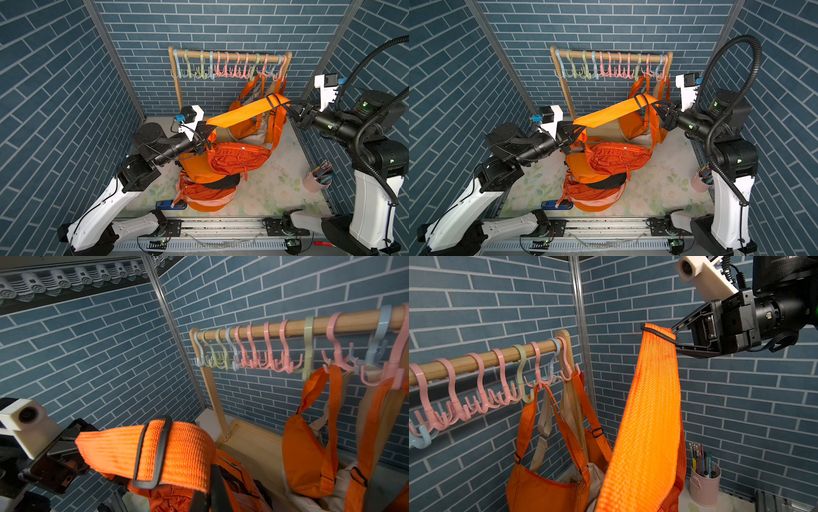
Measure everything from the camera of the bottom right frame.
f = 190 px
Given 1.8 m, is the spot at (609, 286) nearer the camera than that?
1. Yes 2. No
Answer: 1
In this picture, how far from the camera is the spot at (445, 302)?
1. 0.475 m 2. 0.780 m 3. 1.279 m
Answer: 1
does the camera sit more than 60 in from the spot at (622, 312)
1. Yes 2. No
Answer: 2
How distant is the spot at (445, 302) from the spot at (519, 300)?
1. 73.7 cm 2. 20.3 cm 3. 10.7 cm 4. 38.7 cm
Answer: 2
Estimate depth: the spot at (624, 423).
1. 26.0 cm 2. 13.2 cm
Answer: 2
